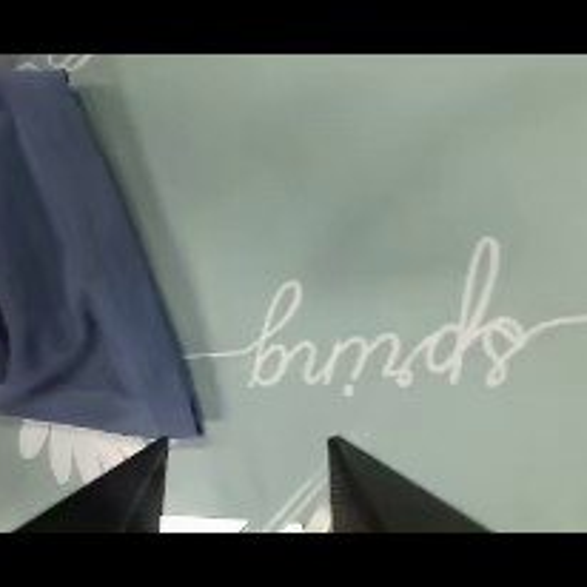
[request] Report the depth value at the point at x=172, y=240. A rough figure will do.
[reply] About 26 cm.
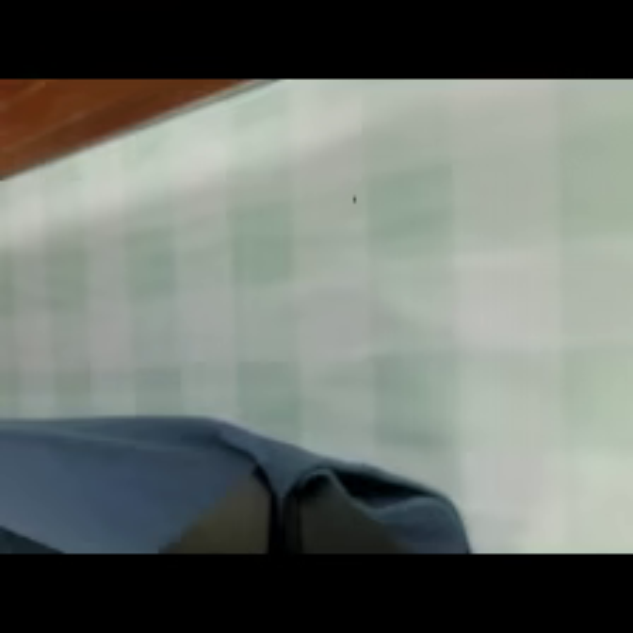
[request] Report the depth value at the point at x=250, y=512. A rough figure will do.
[reply] About 15 cm.
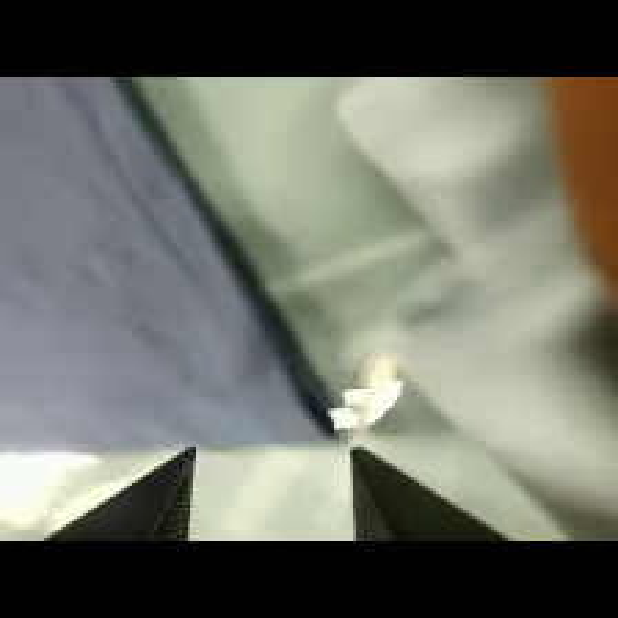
[request] Report the depth value at the point at x=186, y=478. A rough figure will do.
[reply] About 18 cm.
